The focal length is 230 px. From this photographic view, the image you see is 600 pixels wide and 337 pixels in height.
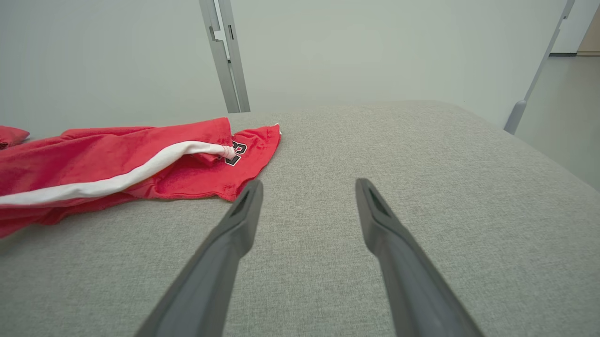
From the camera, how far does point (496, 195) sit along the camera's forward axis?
0.784ft

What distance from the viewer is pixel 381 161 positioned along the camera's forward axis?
0.288 m

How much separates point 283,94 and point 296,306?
2.206 ft

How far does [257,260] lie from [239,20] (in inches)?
25.92

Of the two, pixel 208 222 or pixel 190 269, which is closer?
pixel 190 269

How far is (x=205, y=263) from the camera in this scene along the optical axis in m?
0.066

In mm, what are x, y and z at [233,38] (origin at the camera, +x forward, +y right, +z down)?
(646, -188, -366)

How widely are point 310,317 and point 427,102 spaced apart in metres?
0.482

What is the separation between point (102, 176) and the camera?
23.0 centimetres

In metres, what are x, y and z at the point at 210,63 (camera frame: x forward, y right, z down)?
(0.679, -0.265, -0.308)

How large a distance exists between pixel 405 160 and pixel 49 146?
39.1cm

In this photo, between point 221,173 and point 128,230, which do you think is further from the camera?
point 221,173

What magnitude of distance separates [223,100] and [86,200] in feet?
1.915

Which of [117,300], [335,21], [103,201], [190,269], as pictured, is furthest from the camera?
[335,21]

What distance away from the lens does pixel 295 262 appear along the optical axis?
0.189m

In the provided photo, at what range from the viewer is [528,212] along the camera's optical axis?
219 millimetres

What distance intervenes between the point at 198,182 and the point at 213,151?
39 millimetres

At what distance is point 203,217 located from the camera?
0.744 feet

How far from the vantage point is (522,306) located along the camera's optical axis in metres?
0.156

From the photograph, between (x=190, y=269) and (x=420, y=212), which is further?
(x=420, y=212)

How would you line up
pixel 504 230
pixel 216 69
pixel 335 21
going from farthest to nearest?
pixel 216 69 > pixel 335 21 > pixel 504 230

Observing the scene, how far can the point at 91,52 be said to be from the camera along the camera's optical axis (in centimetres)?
63.9

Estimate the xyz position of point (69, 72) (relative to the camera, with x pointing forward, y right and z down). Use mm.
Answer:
(665, -696, -287)
